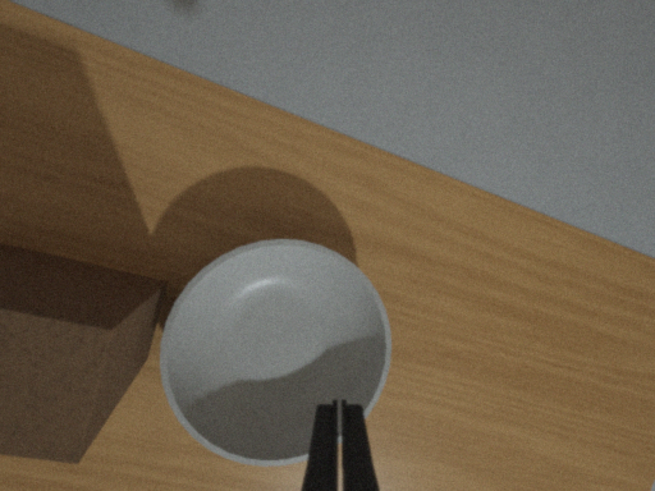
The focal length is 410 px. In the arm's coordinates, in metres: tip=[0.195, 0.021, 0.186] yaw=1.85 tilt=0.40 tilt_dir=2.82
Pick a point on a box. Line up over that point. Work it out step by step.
Box: pixel (68, 349)
Going straight down, the gripper lands at: (284, 310)
Error right in the picture ≈ -0.073 m
Error up in the picture ≈ 0.014 m (as if seen from straight overhead; perspective puts the point's pixel below the landing spot)
Picture right, in the arm's axes = (cos(yaw), sin(yaw)) = (cos(1.85), sin(1.85)) = (-0.276, 0.961)
Picture up, in the arm's axes = (-sin(yaw), cos(yaw)) = (-0.961, -0.276)
Move = error right × picture right + error up × picture up = -0.073 × (-0.276, 0.961) + 0.014 × (-0.961, -0.276) = (0.007, -0.074) m
Goal = tip + move = (0.195, 0.021) + (0.007, -0.074) = (0.202, -0.053) m
Length of the move = √(0.007² + (-0.074)²) = 0.074 m
Lined up already (within 0.02 m)? 0.074 ≥ 0.02, so no
